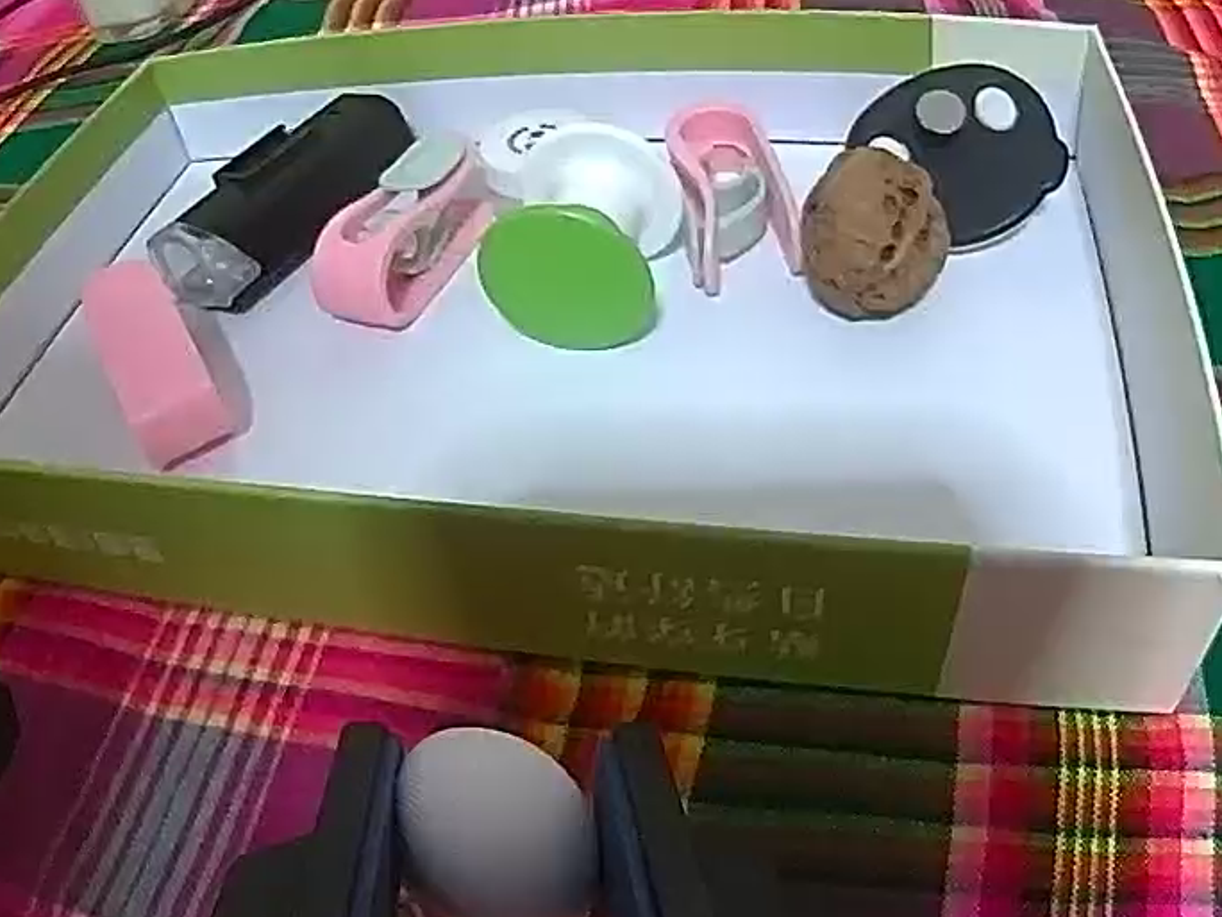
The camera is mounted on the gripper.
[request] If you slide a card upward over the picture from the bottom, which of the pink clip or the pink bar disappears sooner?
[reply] the pink bar
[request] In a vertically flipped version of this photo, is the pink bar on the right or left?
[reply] left
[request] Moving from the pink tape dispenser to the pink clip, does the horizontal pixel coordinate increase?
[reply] yes
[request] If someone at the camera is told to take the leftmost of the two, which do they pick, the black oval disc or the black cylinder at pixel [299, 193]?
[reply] the black cylinder
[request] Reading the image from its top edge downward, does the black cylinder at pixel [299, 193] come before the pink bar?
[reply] yes
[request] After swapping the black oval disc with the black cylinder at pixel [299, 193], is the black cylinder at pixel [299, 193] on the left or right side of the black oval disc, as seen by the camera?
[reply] right
